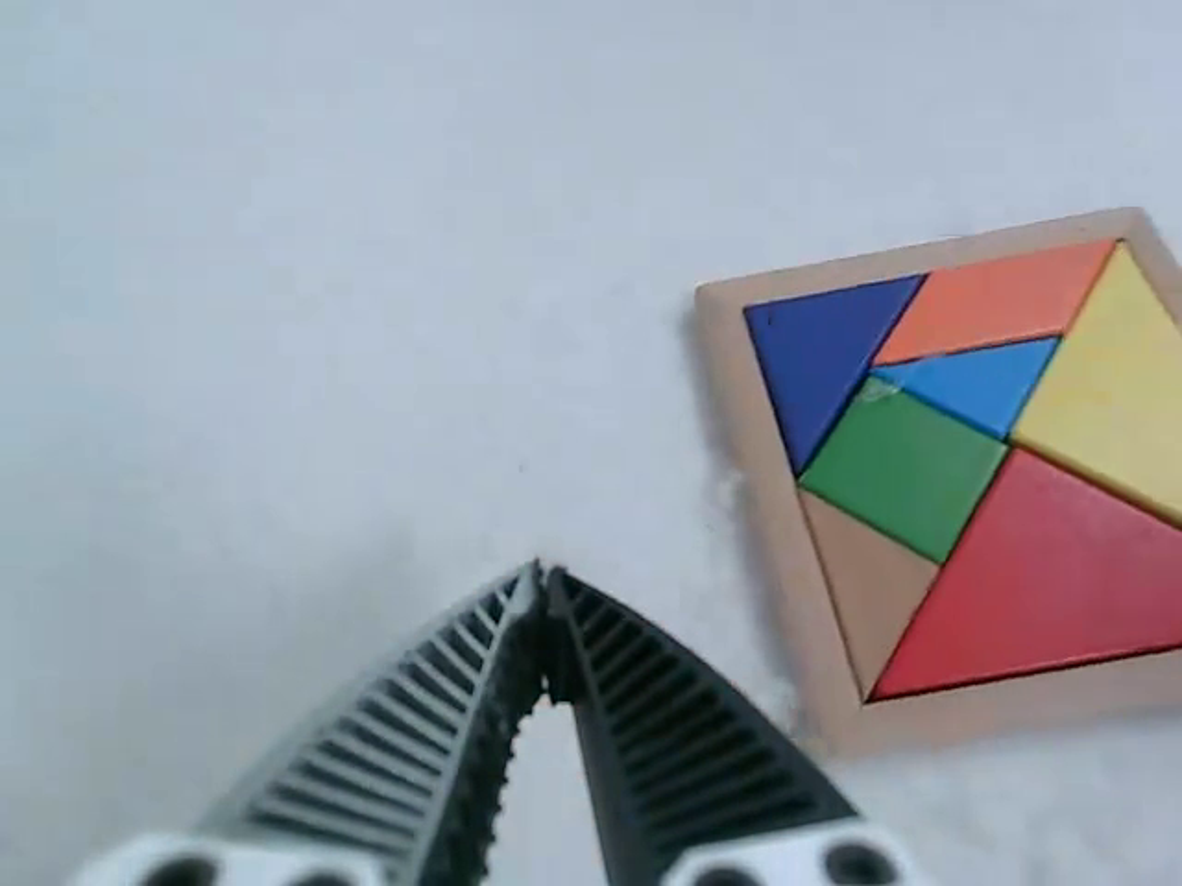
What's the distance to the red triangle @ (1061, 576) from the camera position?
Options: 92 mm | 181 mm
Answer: 181 mm
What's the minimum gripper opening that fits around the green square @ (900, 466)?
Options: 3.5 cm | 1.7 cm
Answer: 3.5 cm
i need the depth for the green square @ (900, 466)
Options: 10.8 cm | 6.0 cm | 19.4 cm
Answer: 19.4 cm
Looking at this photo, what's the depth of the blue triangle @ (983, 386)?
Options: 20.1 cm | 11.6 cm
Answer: 20.1 cm
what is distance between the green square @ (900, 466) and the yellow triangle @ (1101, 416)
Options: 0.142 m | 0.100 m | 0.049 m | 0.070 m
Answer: 0.049 m
